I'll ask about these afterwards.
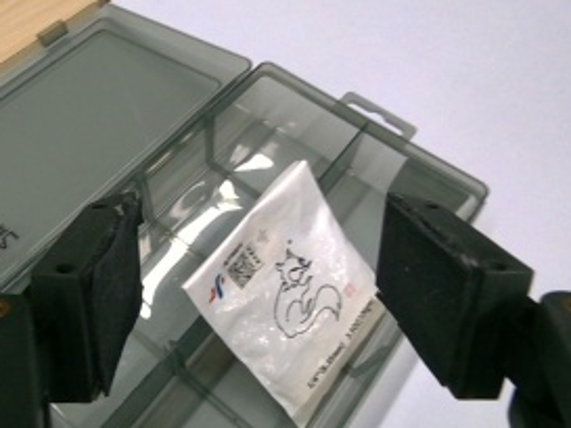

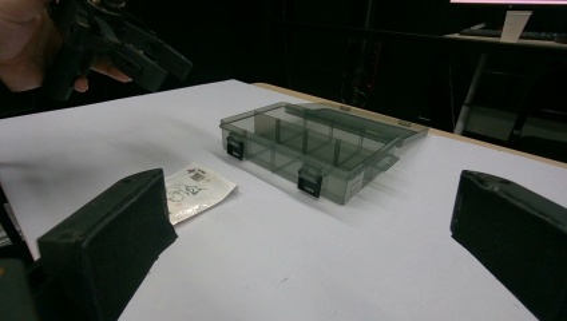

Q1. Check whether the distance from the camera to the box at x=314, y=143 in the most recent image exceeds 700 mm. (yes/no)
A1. No.

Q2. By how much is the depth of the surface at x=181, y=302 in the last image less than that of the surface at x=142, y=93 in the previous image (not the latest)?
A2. 66 mm.

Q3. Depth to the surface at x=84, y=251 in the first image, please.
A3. ~78 mm.

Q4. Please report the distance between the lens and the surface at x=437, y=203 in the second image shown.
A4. ~305 mm.

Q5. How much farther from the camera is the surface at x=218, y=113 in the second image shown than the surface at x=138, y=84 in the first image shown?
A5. 278 mm.

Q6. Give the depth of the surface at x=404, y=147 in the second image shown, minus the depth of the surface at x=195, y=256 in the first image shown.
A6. 205 mm.

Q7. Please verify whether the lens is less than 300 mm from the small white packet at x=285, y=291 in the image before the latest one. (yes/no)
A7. Yes.

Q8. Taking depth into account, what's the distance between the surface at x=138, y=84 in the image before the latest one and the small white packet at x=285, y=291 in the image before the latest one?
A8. ~159 mm.

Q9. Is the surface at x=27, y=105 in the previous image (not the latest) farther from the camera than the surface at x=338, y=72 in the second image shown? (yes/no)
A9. No.

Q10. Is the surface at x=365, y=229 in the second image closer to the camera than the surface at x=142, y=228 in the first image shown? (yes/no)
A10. No.

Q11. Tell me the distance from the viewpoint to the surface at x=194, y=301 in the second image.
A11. ~196 mm.

